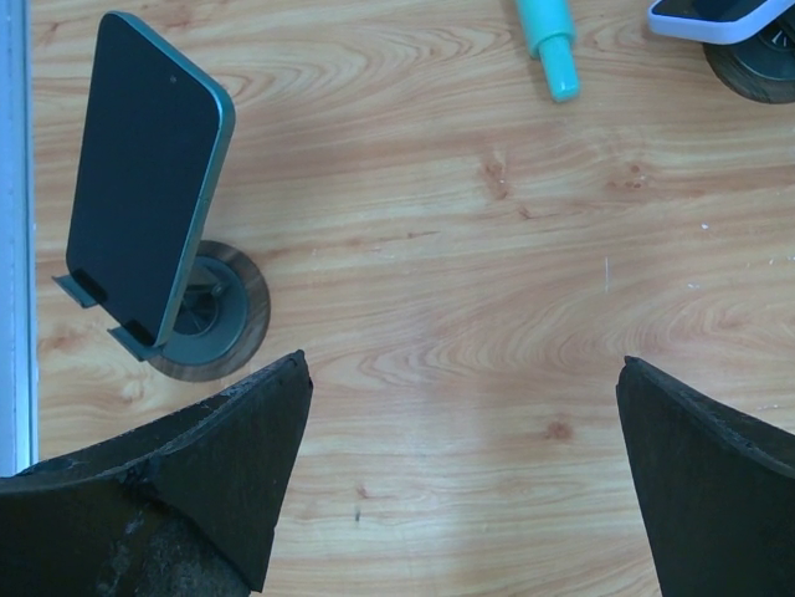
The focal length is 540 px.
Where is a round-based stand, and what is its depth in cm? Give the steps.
Position in the image: (226, 307)
Edges: (191, 380), (246, 258)
Size in the image = √((246 - 191)² + (380 - 258)²) = 134 px
True size ≈ 8.7 cm
Depth = focal length × true size / size in the image = 540 × 8.7 / 134 = 35.1 cm
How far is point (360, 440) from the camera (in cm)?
34.5
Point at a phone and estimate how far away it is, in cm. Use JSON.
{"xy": [160, 112], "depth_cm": 21.6}
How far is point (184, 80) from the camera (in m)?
0.204
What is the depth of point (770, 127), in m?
0.351
